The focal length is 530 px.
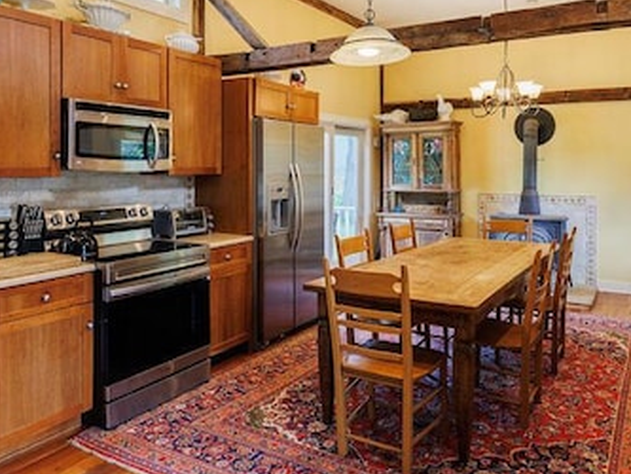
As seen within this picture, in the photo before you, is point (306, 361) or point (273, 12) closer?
point (306, 361)

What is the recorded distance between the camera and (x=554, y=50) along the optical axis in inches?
236

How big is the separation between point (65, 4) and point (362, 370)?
296 centimetres

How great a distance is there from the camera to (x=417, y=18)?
6338mm

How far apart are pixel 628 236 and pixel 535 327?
3.67 meters

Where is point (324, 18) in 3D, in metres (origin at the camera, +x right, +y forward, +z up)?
(0.12, 5.94, 2.59)

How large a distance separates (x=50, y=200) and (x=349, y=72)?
4.09 m

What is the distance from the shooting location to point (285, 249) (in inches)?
176

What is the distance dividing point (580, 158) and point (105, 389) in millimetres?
5446

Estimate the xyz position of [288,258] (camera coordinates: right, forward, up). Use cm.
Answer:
(-21, 452, -16)

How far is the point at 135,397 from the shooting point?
328 cm

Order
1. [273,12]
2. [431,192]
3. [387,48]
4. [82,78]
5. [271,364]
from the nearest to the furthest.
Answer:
[387,48] < [82,78] < [271,364] < [273,12] < [431,192]

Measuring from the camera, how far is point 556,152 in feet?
20.1

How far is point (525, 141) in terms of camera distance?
20.1 feet

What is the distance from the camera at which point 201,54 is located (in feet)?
13.9

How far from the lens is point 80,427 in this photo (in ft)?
10.4

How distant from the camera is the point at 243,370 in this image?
396 cm

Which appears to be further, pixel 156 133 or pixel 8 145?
pixel 156 133

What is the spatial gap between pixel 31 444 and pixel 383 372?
188 centimetres

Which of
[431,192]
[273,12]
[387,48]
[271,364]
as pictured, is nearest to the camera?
[387,48]

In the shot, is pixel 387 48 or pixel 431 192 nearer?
pixel 387 48

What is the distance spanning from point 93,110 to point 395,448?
256cm

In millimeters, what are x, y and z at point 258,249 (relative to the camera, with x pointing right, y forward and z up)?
(-440, 4246, -75)
